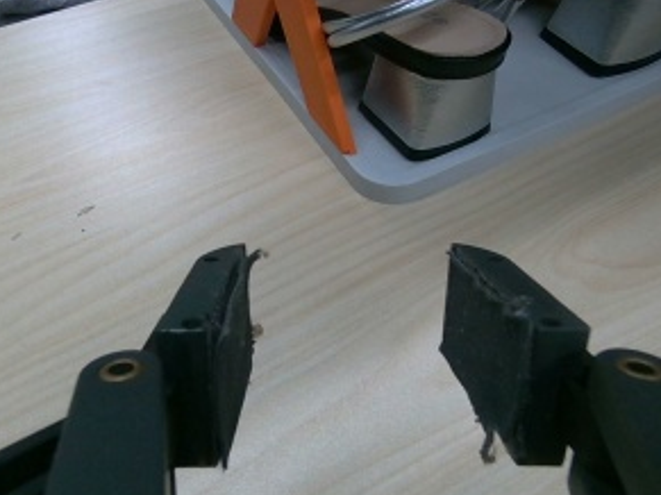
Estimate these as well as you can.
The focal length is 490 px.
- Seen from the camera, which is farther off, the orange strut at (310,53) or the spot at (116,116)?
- the spot at (116,116)
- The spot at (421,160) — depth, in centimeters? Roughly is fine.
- 23 centimeters
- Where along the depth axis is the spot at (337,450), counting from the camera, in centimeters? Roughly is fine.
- 17 centimeters
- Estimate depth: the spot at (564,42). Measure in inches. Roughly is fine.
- 11 inches
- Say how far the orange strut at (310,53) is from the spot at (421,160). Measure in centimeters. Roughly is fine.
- 7 centimeters
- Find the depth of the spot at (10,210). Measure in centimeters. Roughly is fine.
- 24 centimeters
